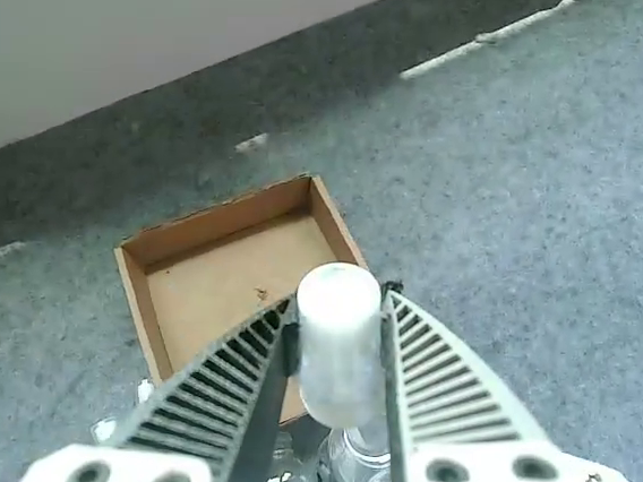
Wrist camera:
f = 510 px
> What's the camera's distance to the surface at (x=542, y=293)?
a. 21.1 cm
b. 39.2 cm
b
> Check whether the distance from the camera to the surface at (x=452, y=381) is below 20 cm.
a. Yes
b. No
a
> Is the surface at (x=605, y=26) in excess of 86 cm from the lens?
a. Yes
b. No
b
